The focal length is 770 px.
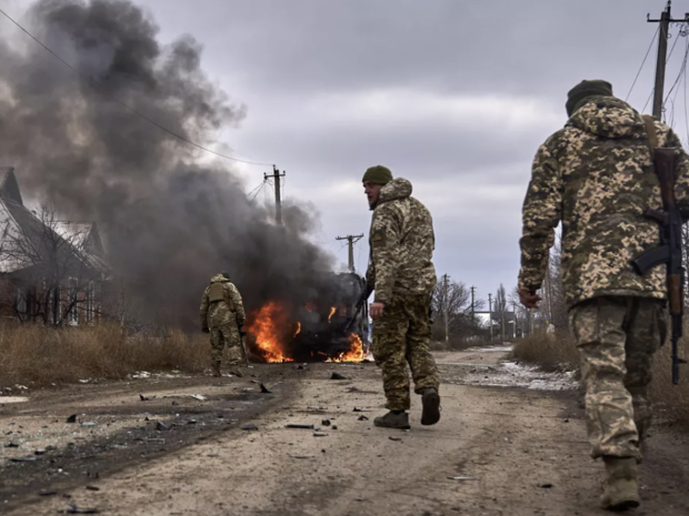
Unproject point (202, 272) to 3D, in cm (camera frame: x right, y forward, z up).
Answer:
(-404, 2178, -41)

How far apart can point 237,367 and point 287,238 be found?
36.1 feet

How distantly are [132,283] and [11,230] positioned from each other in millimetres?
6986

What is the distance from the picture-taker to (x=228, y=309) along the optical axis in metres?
13.3

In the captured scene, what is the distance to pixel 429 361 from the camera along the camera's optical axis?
19.3 ft

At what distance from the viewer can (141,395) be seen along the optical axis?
814cm

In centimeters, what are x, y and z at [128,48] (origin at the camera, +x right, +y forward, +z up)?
(-645, 2271, 626)

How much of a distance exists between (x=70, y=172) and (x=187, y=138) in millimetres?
3979

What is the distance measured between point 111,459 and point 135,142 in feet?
62.7

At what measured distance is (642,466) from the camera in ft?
14.7

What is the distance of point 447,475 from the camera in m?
4.04

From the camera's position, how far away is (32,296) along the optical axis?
1895cm

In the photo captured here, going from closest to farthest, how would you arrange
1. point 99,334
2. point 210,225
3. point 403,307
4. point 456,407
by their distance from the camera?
point 403,307 → point 456,407 → point 99,334 → point 210,225

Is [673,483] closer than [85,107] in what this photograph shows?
Yes

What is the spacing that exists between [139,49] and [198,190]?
4.58 metres

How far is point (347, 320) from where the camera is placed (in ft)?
69.7

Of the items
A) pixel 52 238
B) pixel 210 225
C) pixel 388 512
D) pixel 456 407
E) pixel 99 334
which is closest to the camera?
pixel 388 512

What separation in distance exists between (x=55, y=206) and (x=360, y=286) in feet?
28.8

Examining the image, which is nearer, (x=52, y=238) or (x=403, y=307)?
(x=403, y=307)

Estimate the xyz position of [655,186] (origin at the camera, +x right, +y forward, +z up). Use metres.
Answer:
(1.56, 3.95, 0.36)

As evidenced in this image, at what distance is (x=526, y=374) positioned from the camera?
54.3 feet

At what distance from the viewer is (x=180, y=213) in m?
22.3

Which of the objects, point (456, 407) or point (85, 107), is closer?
point (456, 407)
